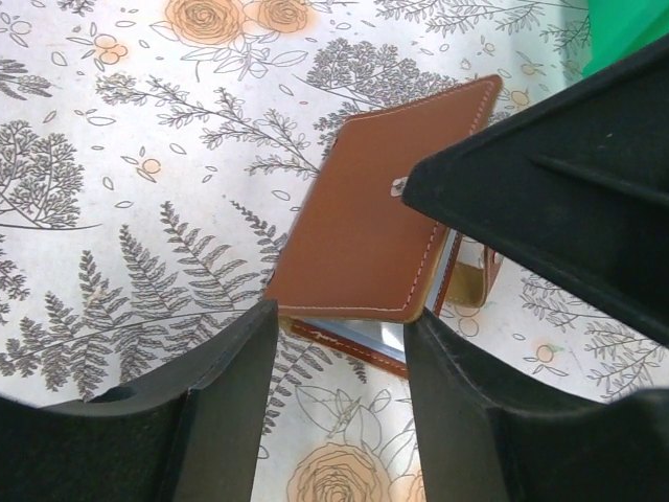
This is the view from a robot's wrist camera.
Question: Is the card holder located at (373, 220) in front of the surface at (221, 412), as seen from the camera?
Answer: no

Question: How far does the camera sit from the surface at (437, 118), in centimeters?
Answer: Around 16.7 cm.

Question: If I'm looking through this camera, how far away is the surface at (5, 333), in centimeters?
Answer: 17.0 cm, roughly.

Question: Need the farther of the surface at (255, 62) and the surface at (190, 248) from the camera.
Answer: The farther one is the surface at (255, 62).

Question: Is the surface at (544, 331) nearer the camera than the surface at (414, 454), or is it the reverse?
Answer: That would be the surface at (414, 454).

Question: how far the surface at (221, 412) from the card holder located at (373, 220)
Use centimeters.
Answer: Around 8.9 cm.

